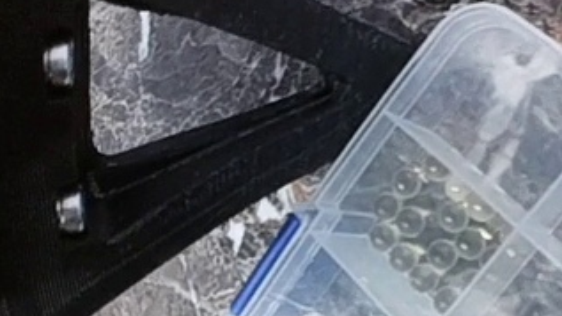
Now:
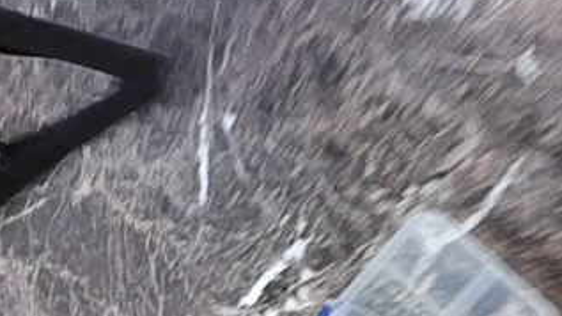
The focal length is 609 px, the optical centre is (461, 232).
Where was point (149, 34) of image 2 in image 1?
out of view
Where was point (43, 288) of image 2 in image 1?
out of view
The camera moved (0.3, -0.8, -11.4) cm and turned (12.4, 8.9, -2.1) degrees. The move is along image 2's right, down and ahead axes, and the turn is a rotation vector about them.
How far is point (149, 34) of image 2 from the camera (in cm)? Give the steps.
Match in image 1: out of view, so can't triangulate
Estimated depth: about 30.5 cm
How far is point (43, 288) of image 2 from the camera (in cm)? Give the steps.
Match in image 1: out of view, so can't triangulate
Estimated depth: about 27.5 cm
